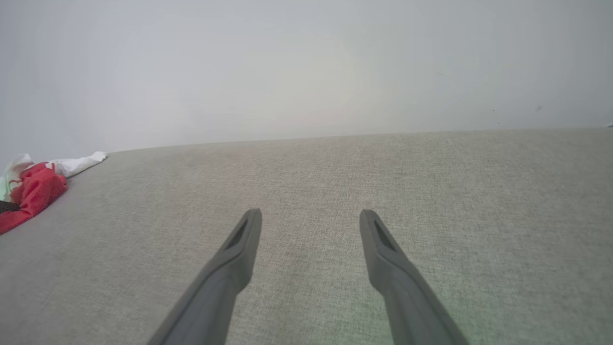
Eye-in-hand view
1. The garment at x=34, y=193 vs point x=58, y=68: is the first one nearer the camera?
Yes.
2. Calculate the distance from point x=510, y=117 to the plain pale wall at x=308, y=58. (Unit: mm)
~332 mm
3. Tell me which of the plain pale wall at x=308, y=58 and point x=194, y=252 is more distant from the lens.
The plain pale wall at x=308, y=58 is deeper.
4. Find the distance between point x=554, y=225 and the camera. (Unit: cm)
It's roughly 13.9 cm from the lens.
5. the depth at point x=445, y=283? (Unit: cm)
Point x=445, y=283 sits about 12.6 cm away.
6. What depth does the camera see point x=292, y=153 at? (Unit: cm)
Its depth is about 29.0 cm.
